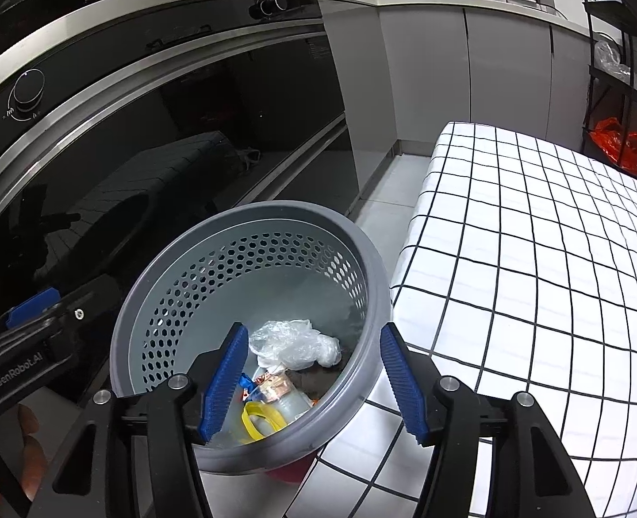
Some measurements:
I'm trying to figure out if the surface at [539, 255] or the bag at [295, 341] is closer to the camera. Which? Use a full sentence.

Between the surface at [539, 255] and the bag at [295, 341], the one that comes first in depth is the surface at [539, 255].

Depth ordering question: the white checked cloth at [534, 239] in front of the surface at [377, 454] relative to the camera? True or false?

false

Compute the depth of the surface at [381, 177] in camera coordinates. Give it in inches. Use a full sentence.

In camera coordinates, the surface at [381, 177] has a depth of 43.2 inches.

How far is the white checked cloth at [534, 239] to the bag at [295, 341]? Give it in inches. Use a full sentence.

A straight line from the white checked cloth at [534, 239] to the bag at [295, 341] would be 13.0 inches long.

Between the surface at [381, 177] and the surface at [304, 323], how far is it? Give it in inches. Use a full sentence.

The vector from the surface at [304, 323] to the surface at [381, 177] has a length of 34.2 inches.

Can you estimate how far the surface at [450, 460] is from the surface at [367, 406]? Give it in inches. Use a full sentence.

The estimated distance from the surface at [450, 460] to the surface at [367, 406] is 4.5 inches.

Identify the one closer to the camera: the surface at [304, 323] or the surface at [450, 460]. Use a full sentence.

Of the surface at [304, 323] and the surface at [450, 460], the one in front from the camera's view is the surface at [450, 460].

